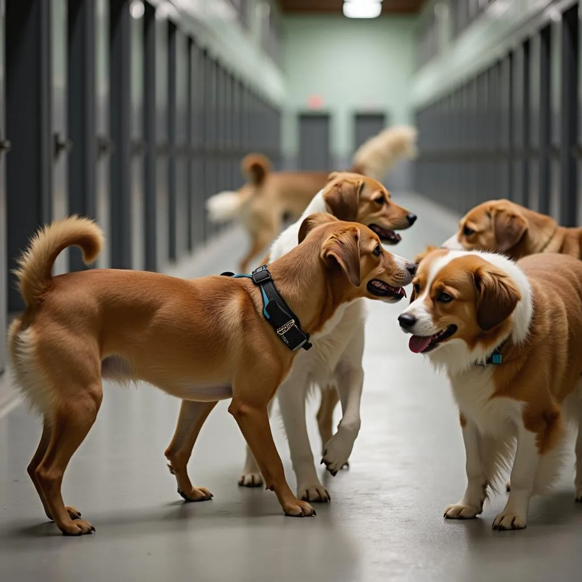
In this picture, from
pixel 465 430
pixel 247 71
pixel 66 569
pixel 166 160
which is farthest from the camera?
pixel 247 71

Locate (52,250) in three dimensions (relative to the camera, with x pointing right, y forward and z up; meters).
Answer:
(-0.71, 2.98, 0.12)

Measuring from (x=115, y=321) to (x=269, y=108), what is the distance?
23381 millimetres

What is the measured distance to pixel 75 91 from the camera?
770 centimetres

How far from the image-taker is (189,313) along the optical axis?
3.12 meters

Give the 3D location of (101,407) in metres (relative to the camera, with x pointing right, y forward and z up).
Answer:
(-0.94, 4.99, -0.58)

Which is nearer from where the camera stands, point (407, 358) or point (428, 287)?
point (428, 287)

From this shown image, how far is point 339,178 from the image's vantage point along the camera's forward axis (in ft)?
13.1

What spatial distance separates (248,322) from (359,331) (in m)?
0.62

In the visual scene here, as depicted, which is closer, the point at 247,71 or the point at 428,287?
the point at 428,287

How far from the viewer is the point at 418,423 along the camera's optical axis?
15.2ft

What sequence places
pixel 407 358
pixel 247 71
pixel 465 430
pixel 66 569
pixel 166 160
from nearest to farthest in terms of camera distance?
pixel 66 569 → pixel 465 430 → pixel 407 358 → pixel 166 160 → pixel 247 71

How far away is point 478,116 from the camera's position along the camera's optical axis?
53.1 feet

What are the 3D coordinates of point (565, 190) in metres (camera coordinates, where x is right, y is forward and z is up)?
(2.53, 9.30, 0.93)

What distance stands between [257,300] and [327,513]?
73 centimetres

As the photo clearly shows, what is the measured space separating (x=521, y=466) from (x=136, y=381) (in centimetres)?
122

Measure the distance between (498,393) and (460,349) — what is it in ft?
0.57

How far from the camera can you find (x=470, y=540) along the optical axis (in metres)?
2.98

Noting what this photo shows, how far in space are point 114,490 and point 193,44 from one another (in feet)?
32.4

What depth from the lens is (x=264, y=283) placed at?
3.24 m

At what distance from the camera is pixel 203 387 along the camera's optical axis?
3182mm

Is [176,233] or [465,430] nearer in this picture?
[465,430]

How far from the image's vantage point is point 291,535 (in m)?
3.02
